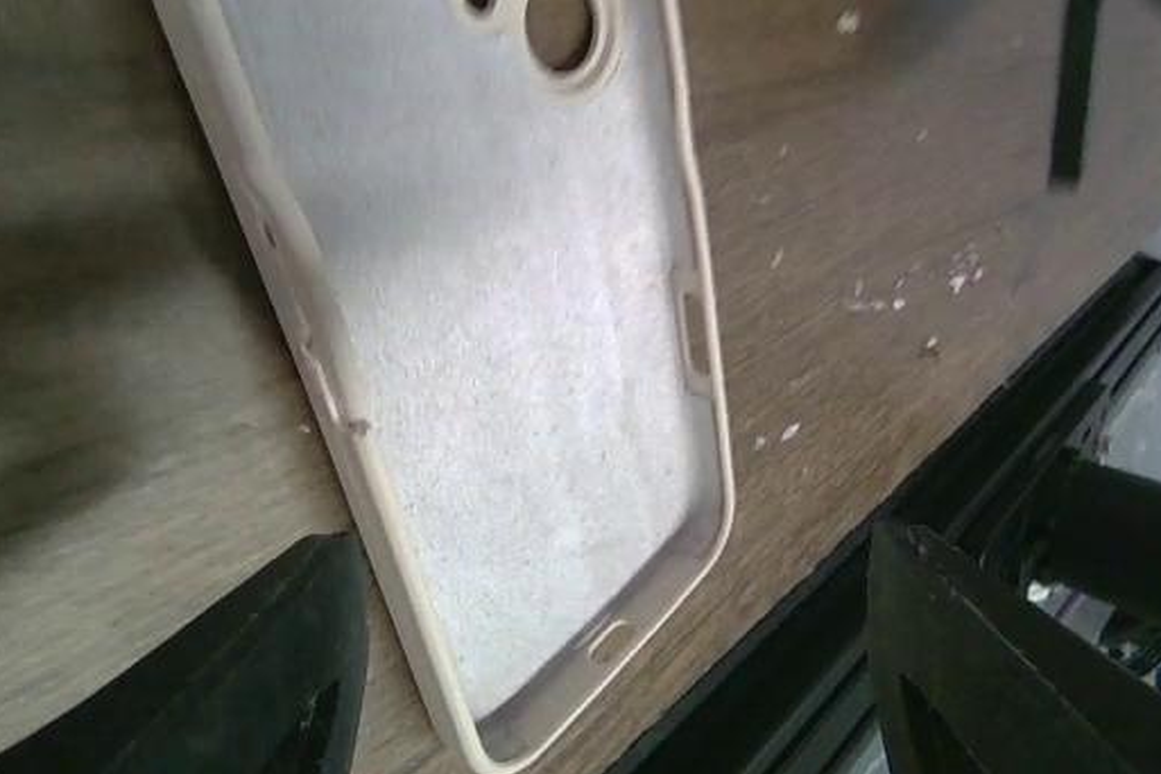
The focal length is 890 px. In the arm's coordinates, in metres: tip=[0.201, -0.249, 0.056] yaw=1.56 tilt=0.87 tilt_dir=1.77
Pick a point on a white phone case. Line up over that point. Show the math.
White phone case: pixel (489, 274)
Where the gripper would land: (393, 463)
Error right in the picture ≈ 0.029 m
Error up in the picture ≈ 0.018 m
Picture right, in the arm's axes = (cos(yaw), sin(yaw)) = (cos(1.56), sin(1.56)) = (0.011, 1.000)
Picture up, in the arm's axes = (-sin(yaw), cos(yaw)) = (-1.000, 0.011)
Move = error right * picture right + error up * picture up = 0.029 * (0.011, 1.000) + 0.018 * (-1.000, 0.011) = (-0.018, 0.029) m
Goal = tip + move = (0.201, -0.249) + (-0.018, 0.029) = (0.183, -0.220) m
Distance to move = sqrt((-0.018)^2 + 0.029^2) = 0.034 m
Lined up to begin with (within 0.02 m)? 0.034 >= 0.02, so no
